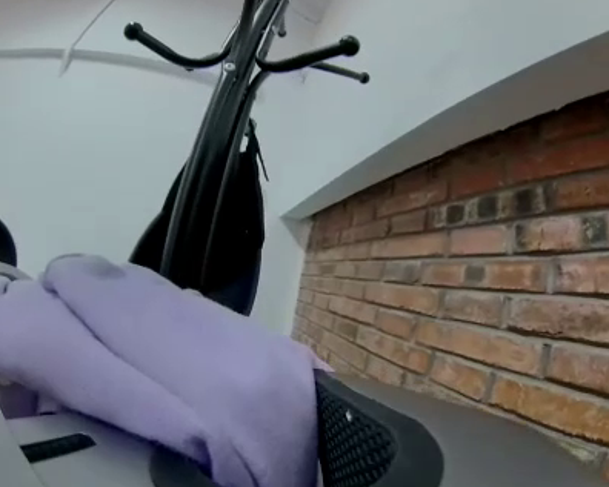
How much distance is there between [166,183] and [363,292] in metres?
0.973

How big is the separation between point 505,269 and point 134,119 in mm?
1480

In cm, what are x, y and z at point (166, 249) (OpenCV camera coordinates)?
(-12.1, 0.4, 18.5)

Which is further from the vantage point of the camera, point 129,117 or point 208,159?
point 129,117

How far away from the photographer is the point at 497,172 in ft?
1.072

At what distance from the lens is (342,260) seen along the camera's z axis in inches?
29.47

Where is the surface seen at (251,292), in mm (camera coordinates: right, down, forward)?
(-57, 53, 242)

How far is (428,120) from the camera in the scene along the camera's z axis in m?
0.326

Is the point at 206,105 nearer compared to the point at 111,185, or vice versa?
the point at 111,185

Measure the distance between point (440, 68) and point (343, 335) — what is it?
65.5 centimetres

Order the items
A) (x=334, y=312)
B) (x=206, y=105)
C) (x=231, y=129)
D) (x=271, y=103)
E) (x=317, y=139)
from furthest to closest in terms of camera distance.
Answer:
1. (x=271, y=103)
2. (x=206, y=105)
3. (x=317, y=139)
4. (x=334, y=312)
5. (x=231, y=129)

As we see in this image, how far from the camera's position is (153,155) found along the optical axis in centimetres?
95.8

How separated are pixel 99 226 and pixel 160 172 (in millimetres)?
376

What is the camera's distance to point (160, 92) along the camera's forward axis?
989 mm

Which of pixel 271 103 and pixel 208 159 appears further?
pixel 271 103

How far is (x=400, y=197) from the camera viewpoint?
21.82 inches

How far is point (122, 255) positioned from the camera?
862 mm

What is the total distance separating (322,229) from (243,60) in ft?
2.511

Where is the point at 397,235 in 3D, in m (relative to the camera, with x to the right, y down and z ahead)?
(0.224, -0.020, 0.539)

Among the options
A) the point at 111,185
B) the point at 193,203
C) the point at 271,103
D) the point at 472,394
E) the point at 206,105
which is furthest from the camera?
the point at 271,103

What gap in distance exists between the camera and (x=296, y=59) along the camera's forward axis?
0.193m

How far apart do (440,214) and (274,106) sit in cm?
111.5

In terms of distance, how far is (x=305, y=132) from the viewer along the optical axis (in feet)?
3.161
